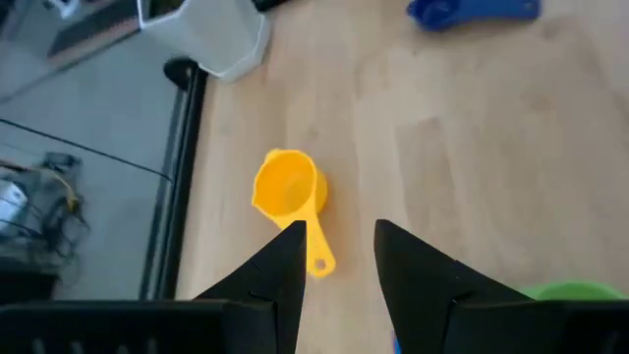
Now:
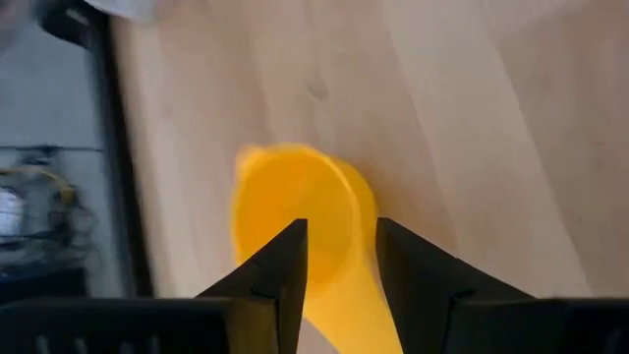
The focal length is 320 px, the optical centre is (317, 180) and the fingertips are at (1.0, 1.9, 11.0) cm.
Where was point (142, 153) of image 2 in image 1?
[203, 157]
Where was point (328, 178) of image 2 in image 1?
[307, 173]
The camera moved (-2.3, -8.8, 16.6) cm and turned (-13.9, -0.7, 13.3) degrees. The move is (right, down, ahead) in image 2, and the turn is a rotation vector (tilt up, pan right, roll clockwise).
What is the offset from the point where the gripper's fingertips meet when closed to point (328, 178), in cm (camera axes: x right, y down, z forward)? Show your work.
Match in image 1: (307, 173)
Lens distortion: small
Corrected for the turn = (307, 173) rotated by (13.9, 0.7, -13.3) degrees = (300, 96)
Shift in y = 96 - 178 = -82 px
Pixels from centre = 96 - 180 = -84 px
Depth = (focal length × move down - pixels from centre × move ahead) / shift = (320 × (-8.8) - (-84) × 16.6) / (-82) = (-2816 - (-1394.4)) / (-82) = -1421.6 / (-82) = 17.3 cm
Right of the camera = (x - centre x) × depth / focal length = (328 - 317) × 17.3 / 320 = 0.6 cm
Down from the camera = (y - centre y) × depth / focal length = (178 - 180) × 17.3 / 320 = -0.1 cm
Offset = (right, down, depth) - fingertips = (0.6, -0.1, 17.3) - (1.0, 1.9, 11.0) = (-0.4, -2.0, 6.3) cm
Is that point where the fingertips would close? no
